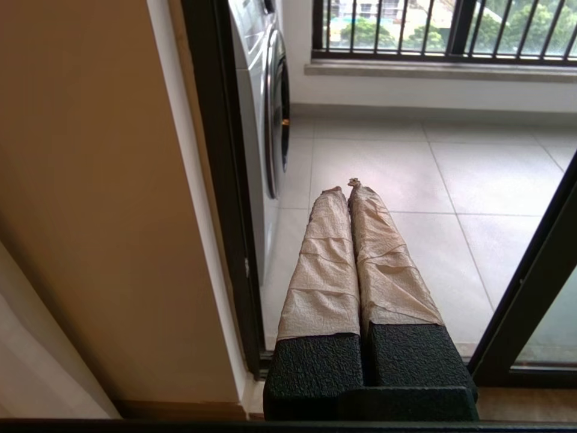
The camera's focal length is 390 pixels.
From where this photo was taken, how far away is the point at [74, 374]? No need to be exact. Answer: approximately 0.8 meters
distance camera the point at [136, 213]
No need to be exact. Answer: approximately 0.6 meters
Estimate depth: the point at [53, 189]. No need to be exact. Answer: approximately 0.6 meters
